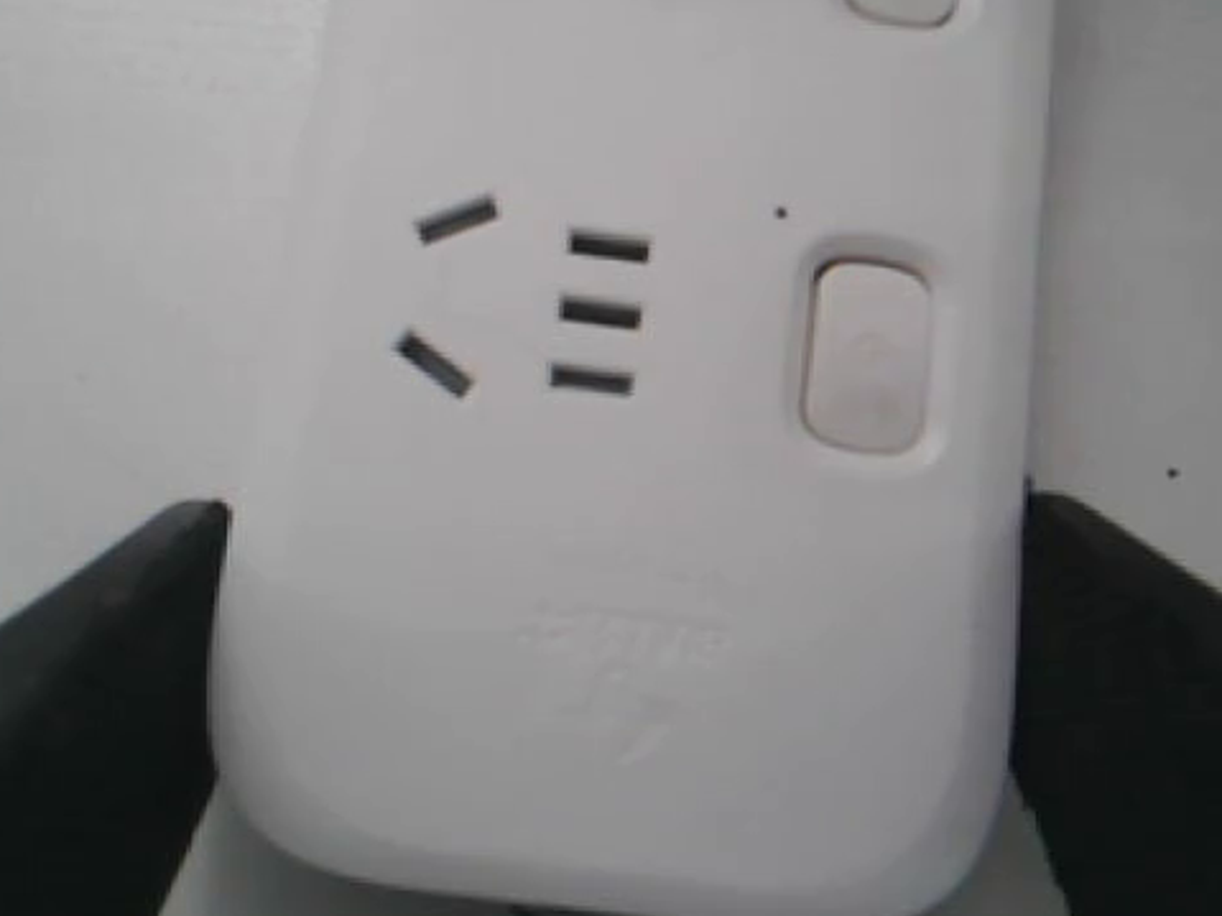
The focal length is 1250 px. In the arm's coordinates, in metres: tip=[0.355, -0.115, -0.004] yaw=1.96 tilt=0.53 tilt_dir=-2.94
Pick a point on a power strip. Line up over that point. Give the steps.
Power strip: at (618, 605)
Spot straight below the gripper: (627, 640)
Offset right in the picture ≈ -0.003 m
Offset up in the picture ≈ 0.005 m
Picture right, in the arm's axes = (cos(yaw), sin(yaw)) = (cos(1.96), sin(1.96)) = (-0.379, 0.925)
Picture up, in the arm's axes = (-sin(yaw), cos(yaw)) = (-0.925, -0.379)
Move = offset right × picture right + offset up × picture up = -0.003 × (-0.379, 0.925) + 0.005 × (-0.925, -0.379) = (-0.003, -0.005) m
Target = tip + move = (0.355, -0.115) + (-0.003, -0.005) = (0.352, -0.120) m
Distance to move = √((-0.003)² + (-0.005)²) = 0.006 m
Lined up already (within 0.02 m)? 0.006 < 0.02, so yes
